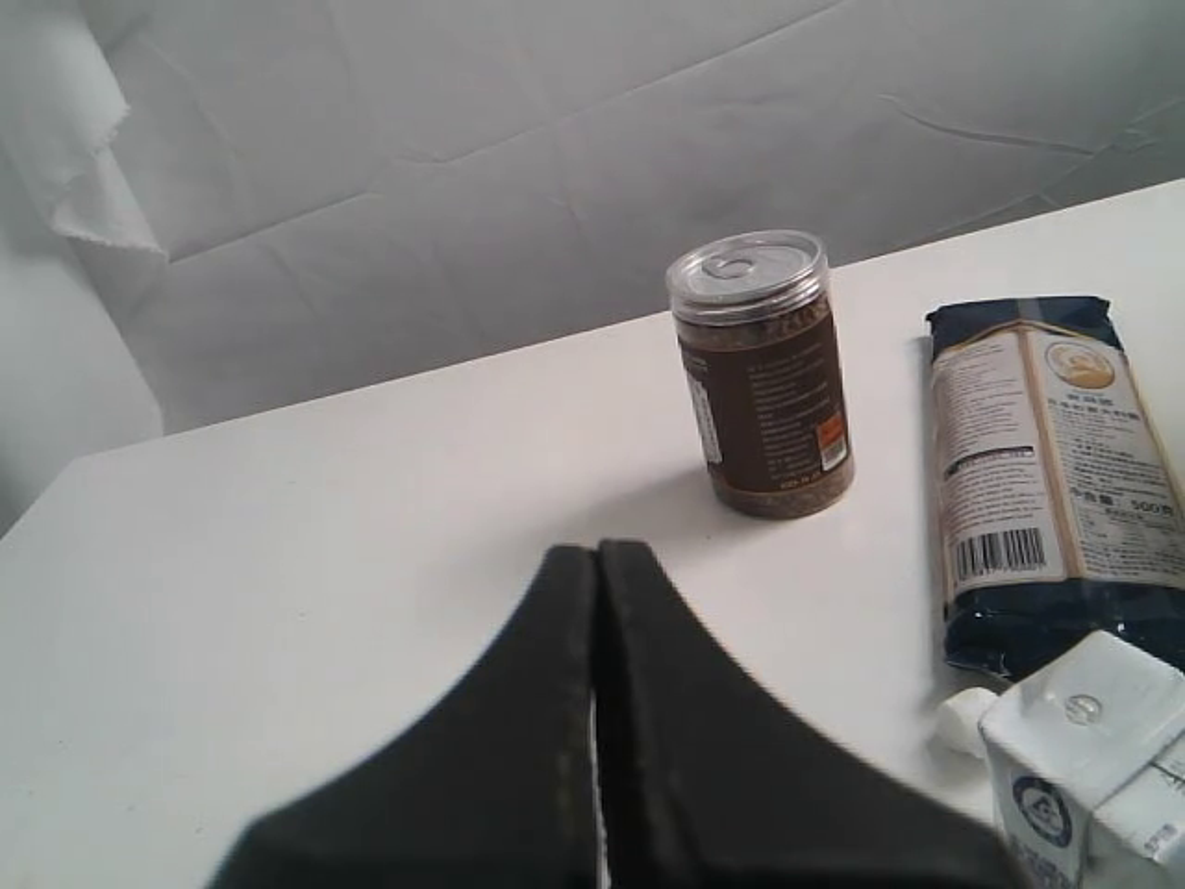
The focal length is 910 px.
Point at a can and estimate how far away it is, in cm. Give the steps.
Location: (763, 371)
Opposite edges: (740, 234), (788, 519)
Size in the image = sqrt((788 - 740)**2 + (519 - 234)**2) = 289 px
Physical size ~ 13.2 cm
Distance = focal length * physical size / size in the image = 910 * 13.2 / 289 = 41.6 cm
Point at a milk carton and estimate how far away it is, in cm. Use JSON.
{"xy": [1093, 743], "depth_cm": 20.9}
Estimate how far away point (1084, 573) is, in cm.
31.4
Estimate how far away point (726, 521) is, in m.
0.43
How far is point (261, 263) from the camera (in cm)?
81.7
